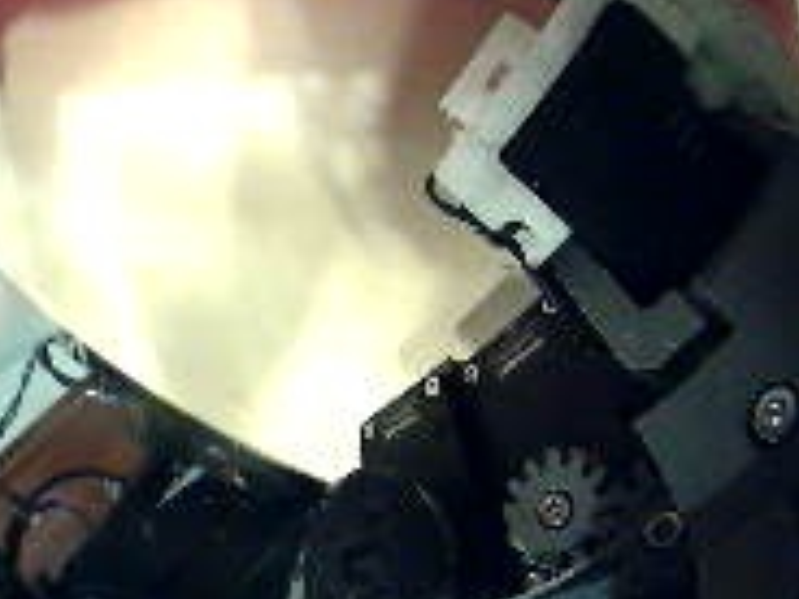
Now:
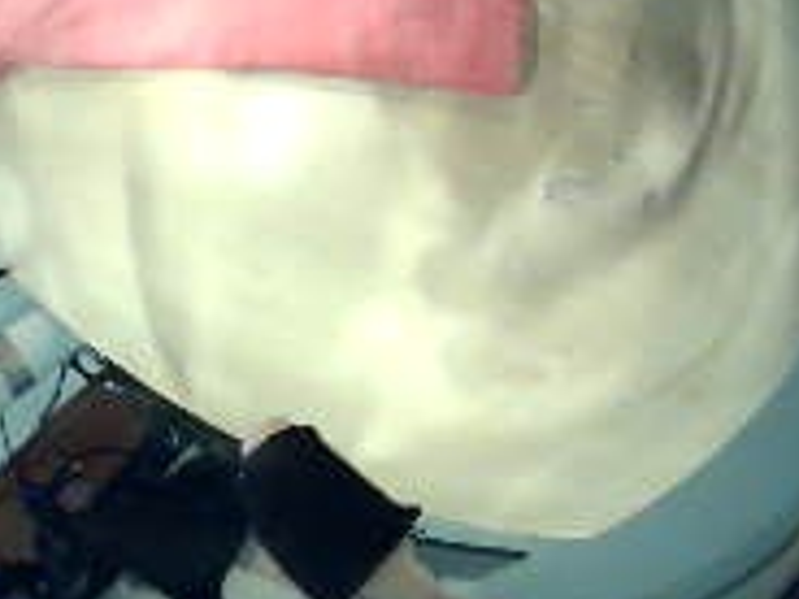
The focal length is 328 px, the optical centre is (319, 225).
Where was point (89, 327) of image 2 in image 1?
[57, 297]
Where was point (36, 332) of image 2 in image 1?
out of view
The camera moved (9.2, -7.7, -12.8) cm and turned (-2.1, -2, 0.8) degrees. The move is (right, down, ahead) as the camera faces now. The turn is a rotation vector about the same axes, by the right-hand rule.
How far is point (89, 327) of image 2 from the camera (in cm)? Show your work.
In image 1: (57, 297)
Lens distortion: too large to triangulate
Estimated depth ≈ 34.6 cm
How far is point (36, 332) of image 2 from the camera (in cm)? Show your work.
In image 1: out of view, so can't triangulate
Estimated depth ≈ 37.4 cm
